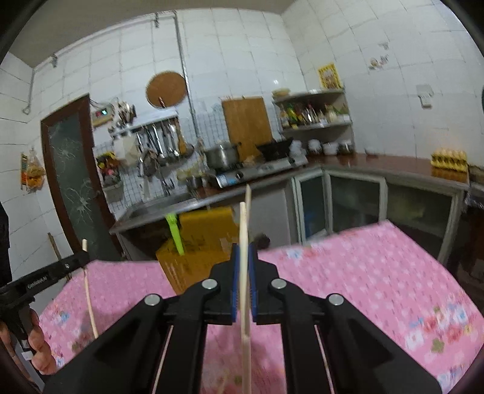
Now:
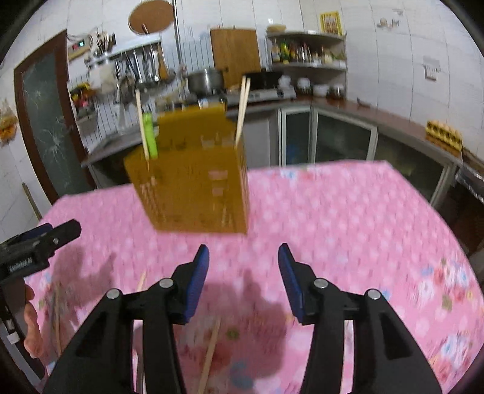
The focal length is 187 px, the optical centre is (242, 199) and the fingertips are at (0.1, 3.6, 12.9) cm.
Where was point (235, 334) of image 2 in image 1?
[241, 380]
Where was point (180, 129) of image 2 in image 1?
[198, 228]
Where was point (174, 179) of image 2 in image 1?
[196, 271]
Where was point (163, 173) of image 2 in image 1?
[189, 267]
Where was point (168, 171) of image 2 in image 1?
[193, 266]
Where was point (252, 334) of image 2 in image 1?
[254, 380]
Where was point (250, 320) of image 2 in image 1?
[253, 371]
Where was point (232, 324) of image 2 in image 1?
[238, 372]
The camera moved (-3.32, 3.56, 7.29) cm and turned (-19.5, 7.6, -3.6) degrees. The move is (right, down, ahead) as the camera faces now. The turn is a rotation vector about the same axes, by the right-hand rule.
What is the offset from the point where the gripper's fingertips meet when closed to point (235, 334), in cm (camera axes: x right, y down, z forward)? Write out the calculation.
Match in image 1: (241, 380)
Lens distortion: too large to triangulate
Estimated depth ≈ 15.0 cm
Right of the camera ≈ -0.7 cm
Down from the camera ≈ 13.5 cm
Offset = (right, down, depth) − fingertips = (-0.7, 13.5, 15.0) − (0.1, 3.6, 12.9) = (-0.8, 9.9, 2.1) cm
Between the fingers? no
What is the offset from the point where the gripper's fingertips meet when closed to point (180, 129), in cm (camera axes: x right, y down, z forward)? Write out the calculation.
Match in image 1: (198, 228)
Lens distortion: too large to triangulate
Estimated depth ≈ 24.8 cm
Right of the camera ≈ -9.1 cm
Down from the camera ≈ -10.1 cm
Offset = (right, down, depth) − fingertips = (-9.1, -10.1, 24.8) − (0.1, 3.6, 12.9) = (-9.2, -13.7, 11.9) cm
Between the fingers? no
